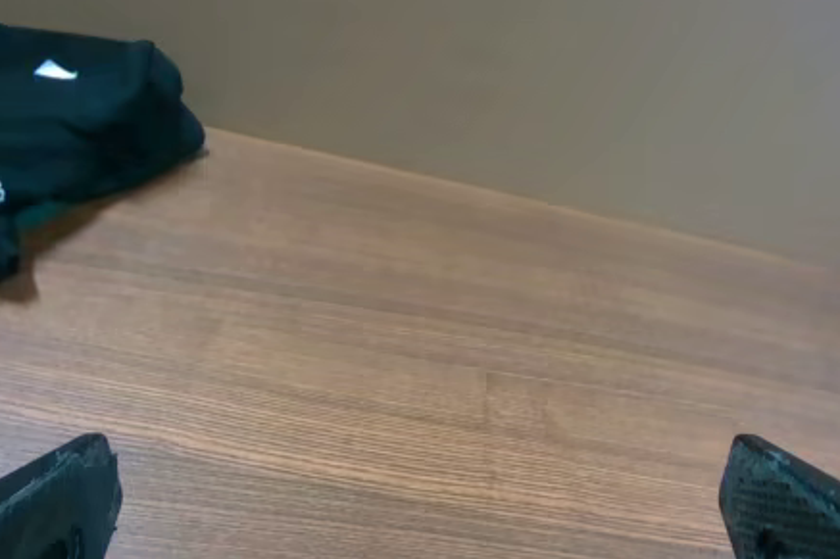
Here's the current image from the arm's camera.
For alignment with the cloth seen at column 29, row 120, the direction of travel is left.
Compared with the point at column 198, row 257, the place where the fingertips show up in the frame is lower.
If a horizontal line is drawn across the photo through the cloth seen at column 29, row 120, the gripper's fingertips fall below it.
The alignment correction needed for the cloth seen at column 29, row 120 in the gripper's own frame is 27.2 cm to the left and 3.7 cm down.
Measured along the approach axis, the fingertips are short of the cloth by 34.6 cm.
